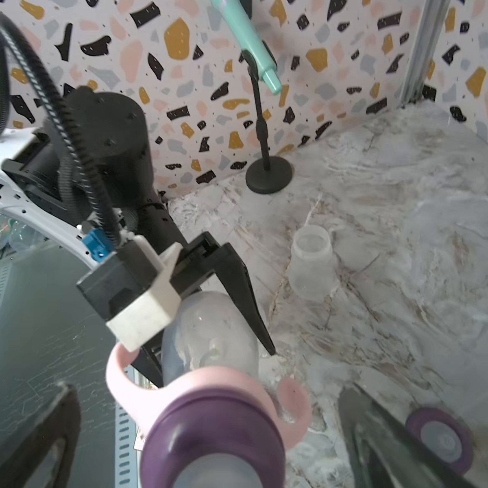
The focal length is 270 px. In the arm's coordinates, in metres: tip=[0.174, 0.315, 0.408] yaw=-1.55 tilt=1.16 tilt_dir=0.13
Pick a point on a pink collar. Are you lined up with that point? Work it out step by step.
Pink collar: at (205, 380)
Where the gripper would land, going straight down: (227, 411)
Gap right in the picture ≈ -0.010 m
Gap up in the picture ≈ 0.013 m
Picture right, in the arm's axes = (cos(yaw), sin(yaw)) = (cos(-1.55), sin(-1.55)) = (0.021, -1.000)
Picture up, in the arm's axes = (-sin(yaw), cos(yaw)) = (1.000, 0.021)
Move = gap right * picture right + gap up * picture up = -0.010 * (0.021, -1.000) + 0.013 * (1.000, 0.021) = (0.013, 0.010) m
New position = tip + move = (0.174, 0.315) + (0.013, 0.010) = (0.187, 0.325) m
Distance to move = sqrt(0.013^2 + 0.010^2) = 0.016 m
Lined up (within 0.02 m)? 0.016 < 0.02, so yes
